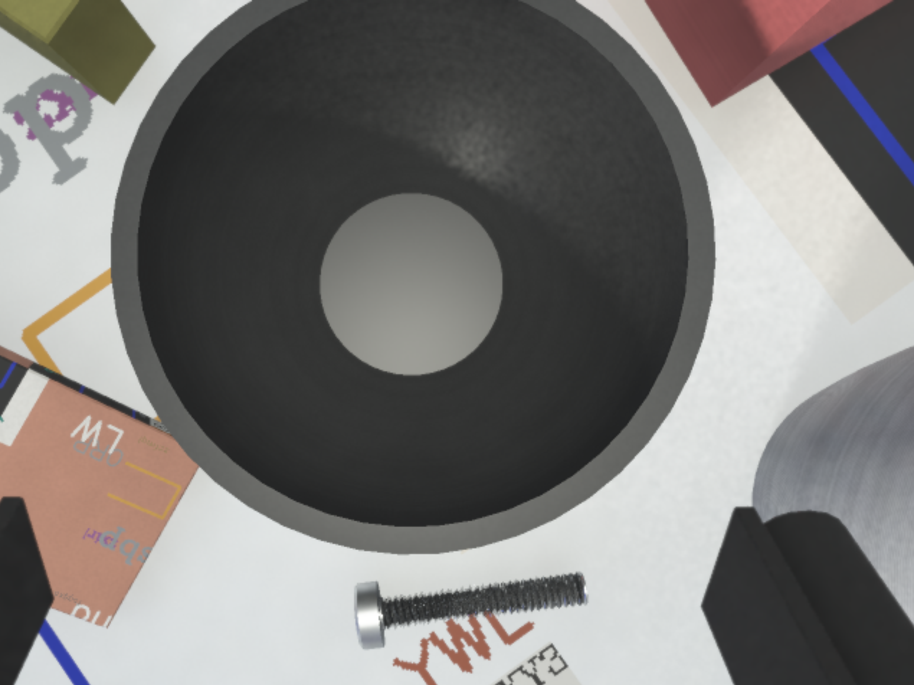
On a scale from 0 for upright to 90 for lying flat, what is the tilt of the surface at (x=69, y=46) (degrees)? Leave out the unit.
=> 0
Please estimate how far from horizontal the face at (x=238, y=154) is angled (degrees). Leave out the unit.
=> 63
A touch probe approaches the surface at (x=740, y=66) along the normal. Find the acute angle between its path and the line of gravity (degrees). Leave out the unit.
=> 90
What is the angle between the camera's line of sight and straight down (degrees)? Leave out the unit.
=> 4
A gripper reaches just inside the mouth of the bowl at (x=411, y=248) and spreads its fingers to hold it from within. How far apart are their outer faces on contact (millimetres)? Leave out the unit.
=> 102
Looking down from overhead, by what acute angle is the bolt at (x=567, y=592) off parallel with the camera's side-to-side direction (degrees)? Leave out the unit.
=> 8
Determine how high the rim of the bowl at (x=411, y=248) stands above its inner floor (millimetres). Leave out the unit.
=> 51
